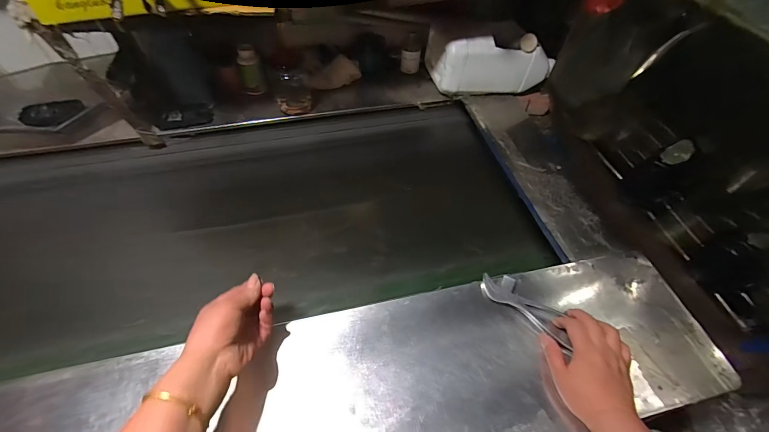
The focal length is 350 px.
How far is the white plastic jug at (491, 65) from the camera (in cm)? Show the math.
Endpoints: (432, 68), (552, 65)
Actual span ≈ 28.8 cm
Span in the image = √((552 − 432)² + (68 − 65)²) = 120 px
Depth = focal length × actual span / span in the image = 350 × 28.8 / 120 = 84.0 cm
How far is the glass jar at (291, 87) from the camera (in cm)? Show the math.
Endpoints: (294, 68), (294, 115)
Actual span ≈ 10.4 cm
Span in the image = 115 − 68 = 47 px
Depth = focal length × actual span / span in the image = 350 × 10.4 / 47 = 77.4 cm
